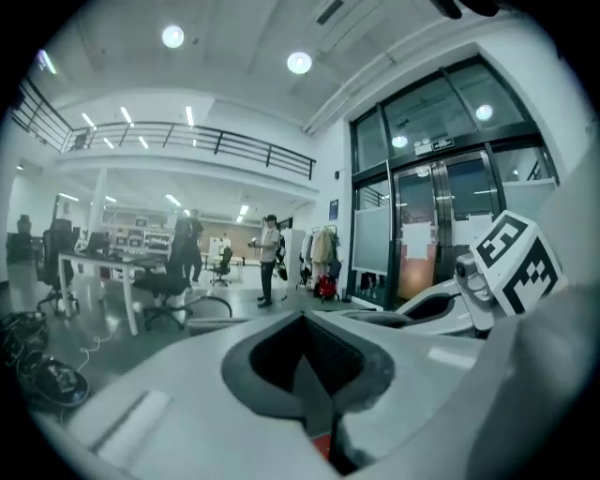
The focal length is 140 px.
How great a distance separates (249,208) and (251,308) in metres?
3.535

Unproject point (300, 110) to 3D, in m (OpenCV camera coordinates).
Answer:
(-0.027, -3.914, 3.321)

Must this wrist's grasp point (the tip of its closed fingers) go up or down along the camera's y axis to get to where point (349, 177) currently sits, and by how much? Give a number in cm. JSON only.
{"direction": "up", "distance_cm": 144.5}

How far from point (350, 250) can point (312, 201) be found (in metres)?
1.643

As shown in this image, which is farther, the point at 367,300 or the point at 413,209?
the point at 367,300

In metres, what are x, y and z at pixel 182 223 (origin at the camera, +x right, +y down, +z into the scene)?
(-1.269, -0.185, 1.239)

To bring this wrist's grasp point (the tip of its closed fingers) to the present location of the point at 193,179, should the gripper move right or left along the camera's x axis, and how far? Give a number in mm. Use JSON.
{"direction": "left", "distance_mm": 2369}

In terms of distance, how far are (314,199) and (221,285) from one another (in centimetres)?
349.6

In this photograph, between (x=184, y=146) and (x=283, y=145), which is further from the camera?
(x=283, y=145)

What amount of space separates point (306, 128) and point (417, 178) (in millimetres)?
3409

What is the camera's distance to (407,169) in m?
1.847

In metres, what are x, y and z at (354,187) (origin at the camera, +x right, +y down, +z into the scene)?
(1.169, -1.161, 2.872)

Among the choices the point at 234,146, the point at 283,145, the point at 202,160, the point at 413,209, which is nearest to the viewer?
the point at 413,209

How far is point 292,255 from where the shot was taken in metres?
3.793

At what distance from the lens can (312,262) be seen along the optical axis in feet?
8.926

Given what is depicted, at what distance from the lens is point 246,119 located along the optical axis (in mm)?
2848

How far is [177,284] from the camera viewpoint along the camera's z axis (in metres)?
1.196

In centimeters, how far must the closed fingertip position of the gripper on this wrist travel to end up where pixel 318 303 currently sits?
266.8

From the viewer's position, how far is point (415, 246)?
5.718ft

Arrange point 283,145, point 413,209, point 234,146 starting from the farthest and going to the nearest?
point 283,145 → point 234,146 → point 413,209

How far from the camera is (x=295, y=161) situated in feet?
11.541

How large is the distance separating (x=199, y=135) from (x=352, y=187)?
3701 mm

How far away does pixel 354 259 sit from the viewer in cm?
280.7

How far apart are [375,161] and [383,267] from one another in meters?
2.143

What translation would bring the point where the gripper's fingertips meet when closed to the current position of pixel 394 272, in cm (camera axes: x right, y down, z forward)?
(147.4, 45.0, 188.2)

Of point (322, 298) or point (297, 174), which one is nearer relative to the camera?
point (322, 298)

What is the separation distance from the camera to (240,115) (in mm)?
2772
